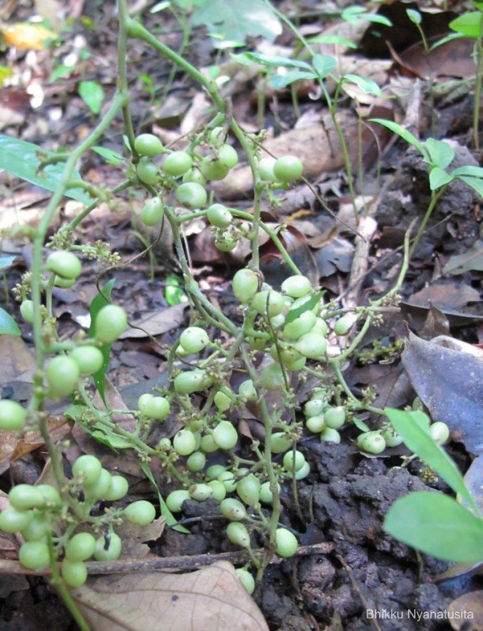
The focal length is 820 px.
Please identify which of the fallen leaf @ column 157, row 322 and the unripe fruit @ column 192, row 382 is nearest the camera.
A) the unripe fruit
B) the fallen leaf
A
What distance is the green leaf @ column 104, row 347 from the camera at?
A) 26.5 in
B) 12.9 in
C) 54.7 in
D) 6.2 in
B
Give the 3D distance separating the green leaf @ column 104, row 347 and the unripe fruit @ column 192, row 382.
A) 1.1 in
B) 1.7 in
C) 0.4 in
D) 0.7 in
B
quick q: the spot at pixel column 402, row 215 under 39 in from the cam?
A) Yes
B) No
A
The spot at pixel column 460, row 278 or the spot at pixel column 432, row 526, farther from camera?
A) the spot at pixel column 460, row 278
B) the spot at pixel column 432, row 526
A
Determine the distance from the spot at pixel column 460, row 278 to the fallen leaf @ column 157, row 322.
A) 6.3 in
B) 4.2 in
A
